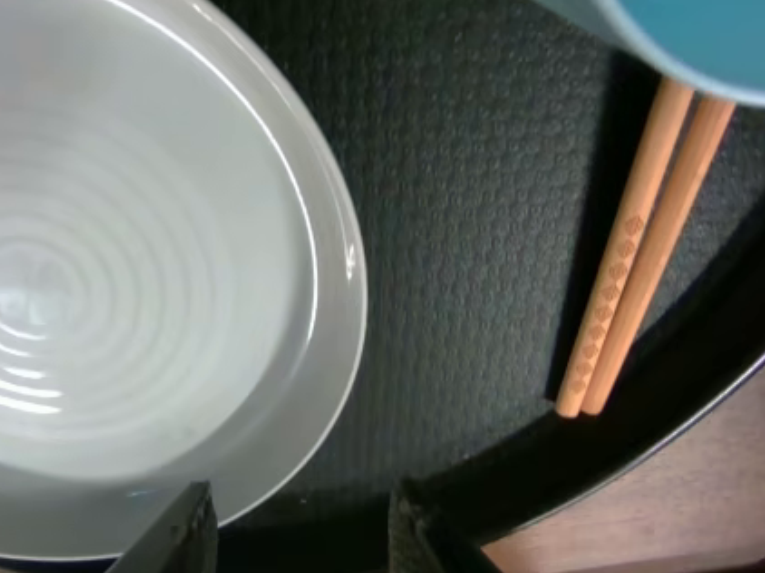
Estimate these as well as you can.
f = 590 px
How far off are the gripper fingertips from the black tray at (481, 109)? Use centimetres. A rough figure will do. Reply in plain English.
The distance separating the black tray at (481, 109) from the fingertips is 11 cm.
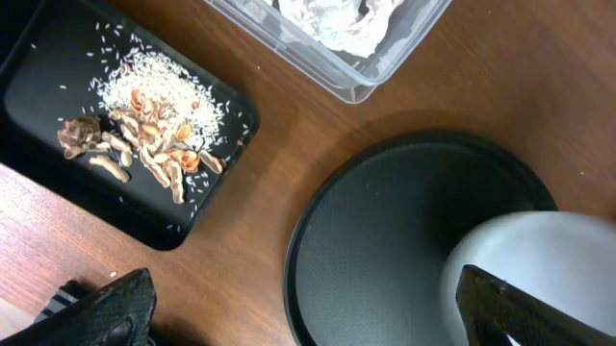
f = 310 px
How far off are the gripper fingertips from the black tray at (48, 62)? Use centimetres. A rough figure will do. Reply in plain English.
The distance separating the black tray at (48, 62) from the fingertips is 39 cm.
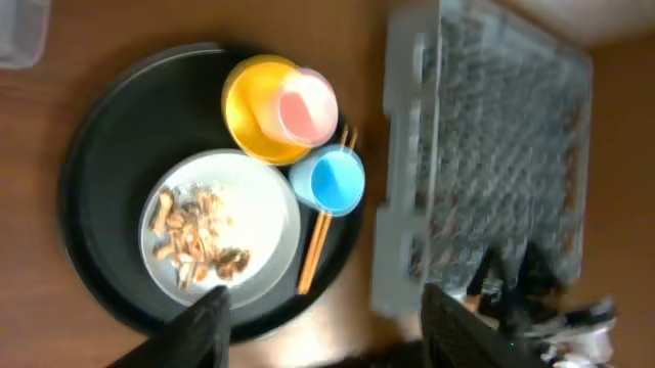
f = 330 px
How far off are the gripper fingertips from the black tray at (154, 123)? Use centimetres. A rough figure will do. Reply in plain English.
The distance separating the black tray at (154, 123) from the fingertips is 34 cm.
